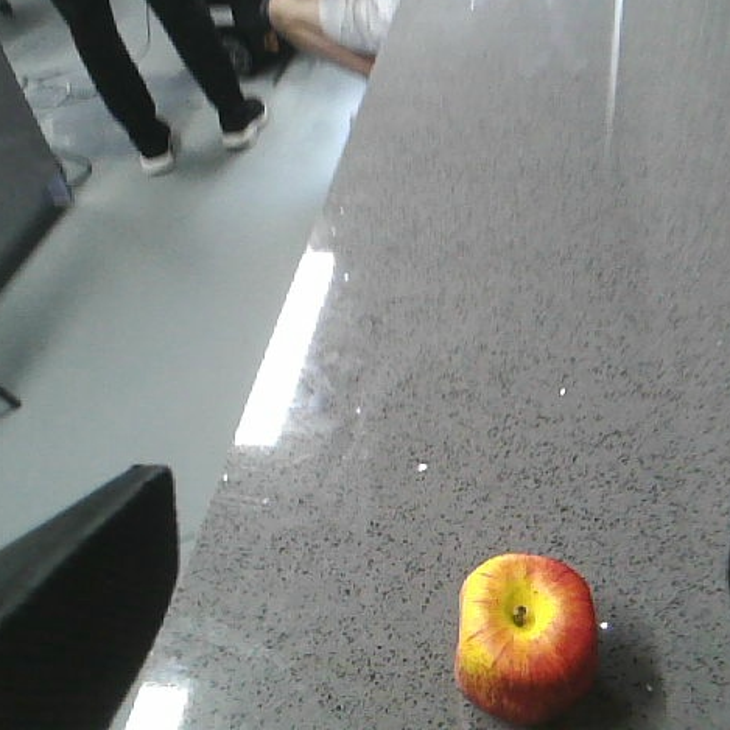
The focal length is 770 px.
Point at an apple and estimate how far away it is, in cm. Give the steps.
Location: (528, 643)
Endpoints: (460, 634), (596, 644)
Size in the image = √((596 − 460)² + (644 − 634)²) = 136 px
True size ≈ 6.0 cm
Depth = focal length × true size / size in the image = 770 × 6.0 / 136 = 34.0 cm
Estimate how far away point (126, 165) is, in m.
2.534
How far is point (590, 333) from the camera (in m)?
0.565
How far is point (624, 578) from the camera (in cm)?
42.2
